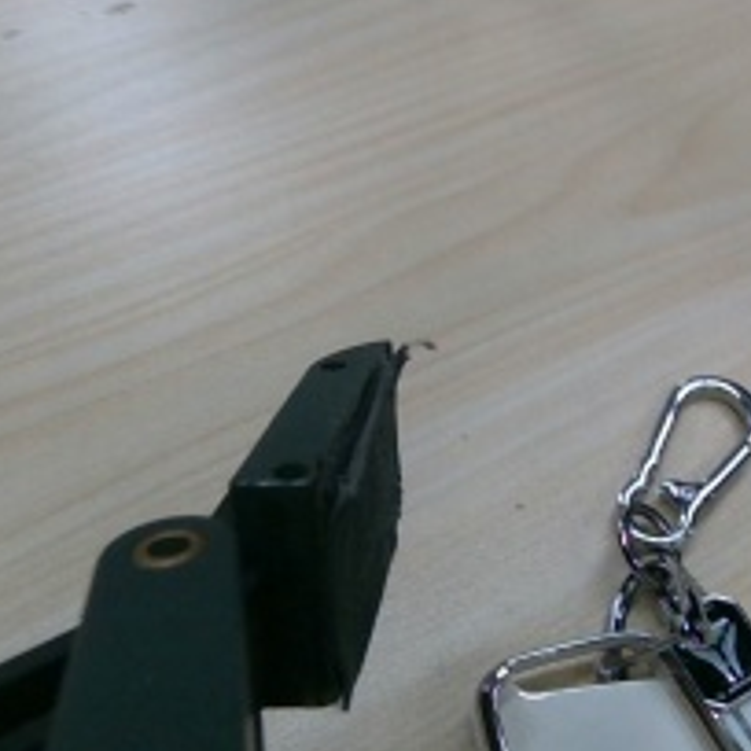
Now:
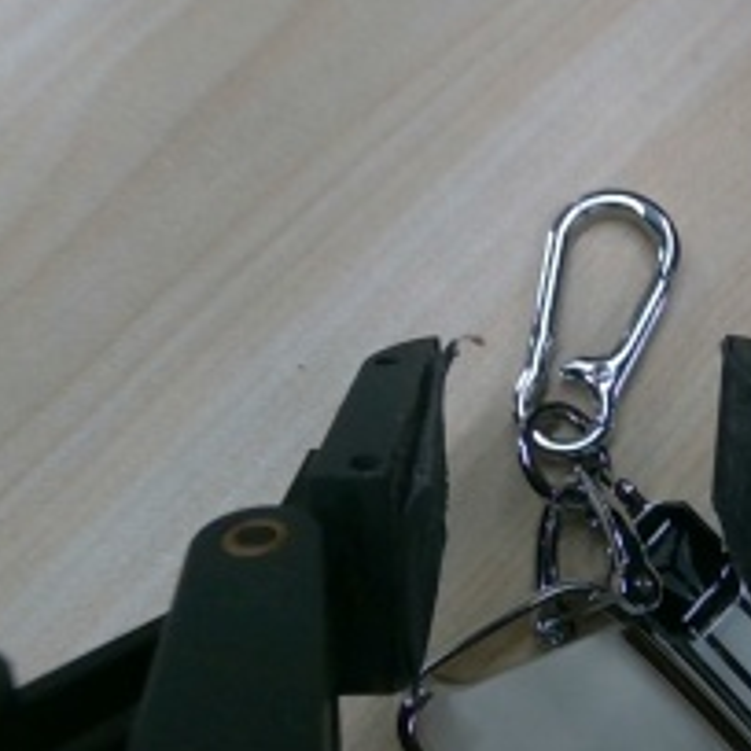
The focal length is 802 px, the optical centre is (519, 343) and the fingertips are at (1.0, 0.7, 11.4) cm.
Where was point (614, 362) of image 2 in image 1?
[700, 491]
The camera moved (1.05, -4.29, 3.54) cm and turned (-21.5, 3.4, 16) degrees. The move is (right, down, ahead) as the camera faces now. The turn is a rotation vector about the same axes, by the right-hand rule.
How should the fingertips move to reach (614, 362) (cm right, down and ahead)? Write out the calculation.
In image 1: (700, 491)
Lens distortion: small
Corrected for the turn = (700, 491) rotated by (21.5, -3.4, -16) degrees = (644, 141)
Shift in y = 141 - 362 = -221 px
Pixels from centre = 141 - 343 = -202 px
Depth = (focal length × move down - pixels from centre × move ahead) / shift = (802 × (-4.29) - (-202) × 3.54) / (-221) = (-3440.58 - (-715.08)) / (-221) = -2725.5 / (-221) = 12.3 cm
Right of the camera = (x - centre x) × depth / focal length = (614 - 519) × 12.3 / 802 = 1.5 cm
Down from the camera = (y - centre y) × depth / focal length = (362 - 343) × 12.3 / 802 = 0.3 cm
From the fingertips = (right, down, depth) - fingertips = (1.5, 0.3, 12.3) - (1.0, 0.7, 11.4) = (0.5, -0.4, 0.9) cm
Between the fingers? maybe
